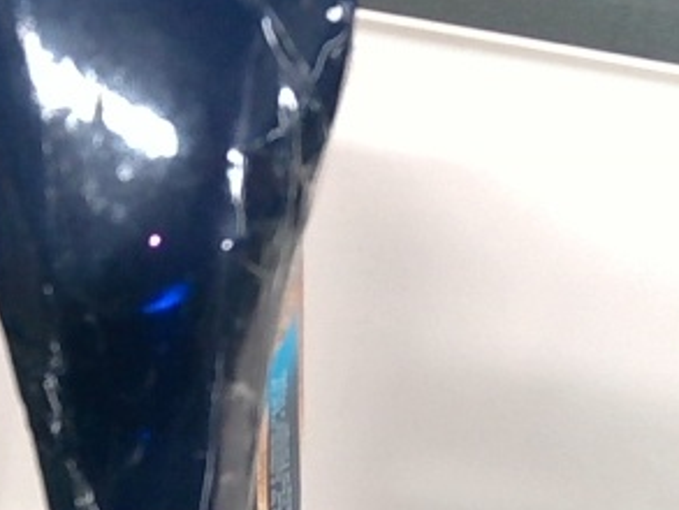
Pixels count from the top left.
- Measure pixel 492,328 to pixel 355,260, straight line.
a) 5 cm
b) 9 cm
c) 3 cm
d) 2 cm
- a
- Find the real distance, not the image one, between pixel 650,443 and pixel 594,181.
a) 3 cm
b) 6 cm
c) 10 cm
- c
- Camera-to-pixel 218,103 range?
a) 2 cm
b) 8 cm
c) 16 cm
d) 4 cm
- b
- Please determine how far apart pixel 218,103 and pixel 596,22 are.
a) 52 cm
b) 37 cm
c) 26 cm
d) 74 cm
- c
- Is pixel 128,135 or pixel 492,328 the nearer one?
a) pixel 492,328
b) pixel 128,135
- b
